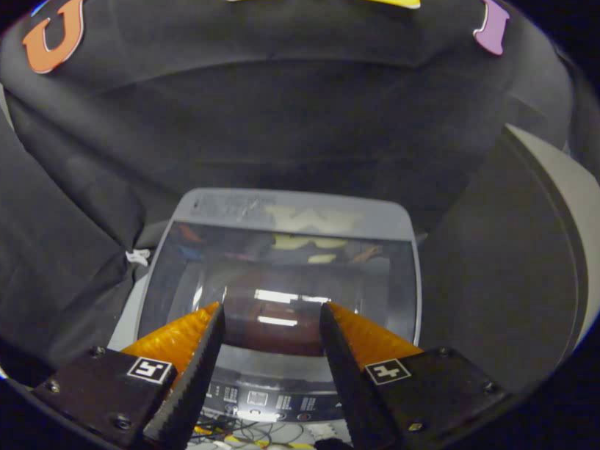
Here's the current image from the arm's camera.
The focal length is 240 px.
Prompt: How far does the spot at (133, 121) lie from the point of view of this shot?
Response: around 17.7 inches

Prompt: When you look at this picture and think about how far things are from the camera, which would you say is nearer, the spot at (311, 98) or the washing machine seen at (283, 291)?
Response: the washing machine seen at (283, 291)

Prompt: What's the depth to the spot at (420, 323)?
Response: around 9.8 inches

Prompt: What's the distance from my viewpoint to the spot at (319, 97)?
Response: around 17.6 inches

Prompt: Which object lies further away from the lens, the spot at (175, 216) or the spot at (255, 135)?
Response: the spot at (255, 135)

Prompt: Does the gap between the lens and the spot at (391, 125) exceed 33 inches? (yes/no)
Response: no

